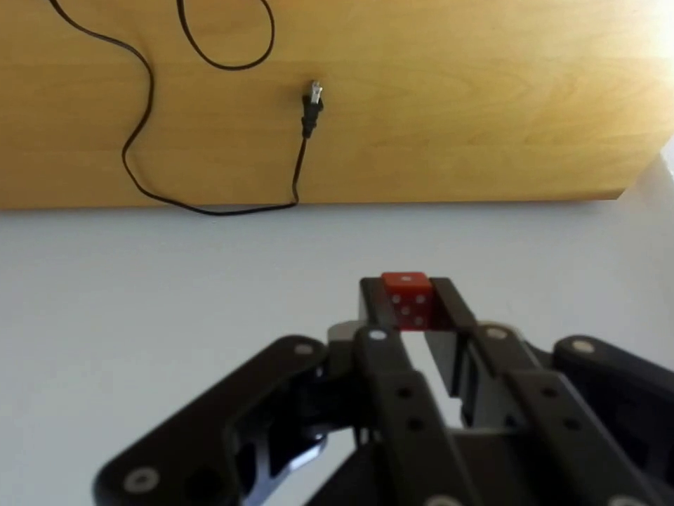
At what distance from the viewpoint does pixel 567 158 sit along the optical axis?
23.11 inches

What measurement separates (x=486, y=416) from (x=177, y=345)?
514mm

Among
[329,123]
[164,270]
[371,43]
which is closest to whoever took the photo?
[371,43]

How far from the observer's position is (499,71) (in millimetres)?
473

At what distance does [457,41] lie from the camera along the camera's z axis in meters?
0.442

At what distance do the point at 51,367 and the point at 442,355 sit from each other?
0.553 metres

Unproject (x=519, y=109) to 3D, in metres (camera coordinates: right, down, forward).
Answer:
(0.177, -0.141, 0.516)

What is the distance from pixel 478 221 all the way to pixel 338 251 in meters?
0.180

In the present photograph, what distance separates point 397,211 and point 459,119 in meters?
0.162

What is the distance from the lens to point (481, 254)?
2.081ft

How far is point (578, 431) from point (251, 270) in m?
0.549

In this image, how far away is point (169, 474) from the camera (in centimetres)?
8.2

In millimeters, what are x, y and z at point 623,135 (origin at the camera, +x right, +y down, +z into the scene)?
(298, -122, 558)

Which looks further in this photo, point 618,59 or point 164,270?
point 164,270

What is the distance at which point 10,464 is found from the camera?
0.515 metres

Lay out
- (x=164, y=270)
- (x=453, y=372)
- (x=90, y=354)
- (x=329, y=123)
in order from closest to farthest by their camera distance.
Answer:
(x=453, y=372), (x=329, y=123), (x=90, y=354), (x=164, y=270)

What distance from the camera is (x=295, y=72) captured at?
0.462 metres

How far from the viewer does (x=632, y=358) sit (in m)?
0.118

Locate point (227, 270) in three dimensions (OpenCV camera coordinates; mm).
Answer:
(-134, 21, 617)

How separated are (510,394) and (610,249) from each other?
61.8 centimetres

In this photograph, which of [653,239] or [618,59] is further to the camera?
[653,239]

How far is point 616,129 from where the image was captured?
1.802 feet

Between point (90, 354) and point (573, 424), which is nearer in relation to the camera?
point (573, 424)
